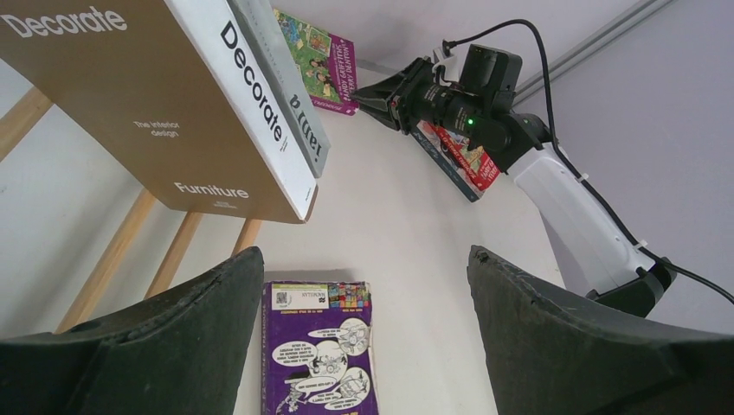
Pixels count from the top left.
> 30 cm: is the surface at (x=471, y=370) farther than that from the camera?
Yep
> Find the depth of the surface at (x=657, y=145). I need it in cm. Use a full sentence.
The surface at (x=657, y=145) sits 69.4 cm from the camera.
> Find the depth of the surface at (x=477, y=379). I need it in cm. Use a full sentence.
From the viewpoint of this photo, the surface at (x=477, y=379) is 55.5 cm away.
